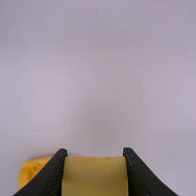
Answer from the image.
The yellow block at pixel 95,179 is located 19 millimeters from the end effector's fingertips.
